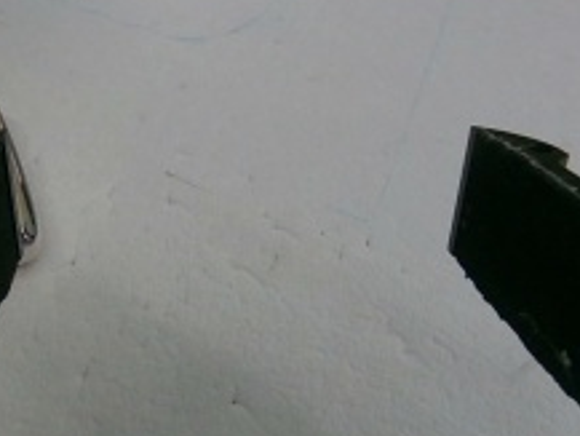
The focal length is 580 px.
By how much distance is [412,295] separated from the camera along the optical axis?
171 mm

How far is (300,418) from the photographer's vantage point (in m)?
0.14

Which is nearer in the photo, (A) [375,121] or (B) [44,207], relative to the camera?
(B) [44,207]

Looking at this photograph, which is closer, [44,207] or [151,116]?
[44,207]

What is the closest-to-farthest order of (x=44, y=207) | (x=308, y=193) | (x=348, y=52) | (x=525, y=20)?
(x=44, y=207)
(x=308, y=193)
(x=348, y=52)
(x=525, y=20)

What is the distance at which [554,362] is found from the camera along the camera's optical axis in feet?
0.30

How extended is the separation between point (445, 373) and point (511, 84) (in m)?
0.13

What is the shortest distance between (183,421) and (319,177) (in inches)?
3.50

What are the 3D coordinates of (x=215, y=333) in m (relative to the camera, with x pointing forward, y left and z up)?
(0.152, 0.020, -0.030)

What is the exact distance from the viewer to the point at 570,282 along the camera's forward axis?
89 mm

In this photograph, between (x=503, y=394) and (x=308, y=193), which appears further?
(x=308, y=193)

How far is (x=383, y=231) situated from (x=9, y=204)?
11.6 cm

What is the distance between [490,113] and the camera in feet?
0.74

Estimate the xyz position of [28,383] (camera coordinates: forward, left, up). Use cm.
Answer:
(13.4, 6.3, -4.0)

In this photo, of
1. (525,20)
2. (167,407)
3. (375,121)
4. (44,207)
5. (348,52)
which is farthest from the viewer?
(525,20)

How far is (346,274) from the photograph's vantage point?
0.560 ft

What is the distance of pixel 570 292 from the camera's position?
0.09 meters

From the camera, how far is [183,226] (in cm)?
17.0

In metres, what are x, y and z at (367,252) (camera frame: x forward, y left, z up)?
(0.177, -0.022, -0.010)

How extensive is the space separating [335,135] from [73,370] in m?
0.12

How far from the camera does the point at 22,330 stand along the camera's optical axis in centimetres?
14.2

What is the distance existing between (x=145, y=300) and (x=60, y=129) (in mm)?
71

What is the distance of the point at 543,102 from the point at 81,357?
19.0cm
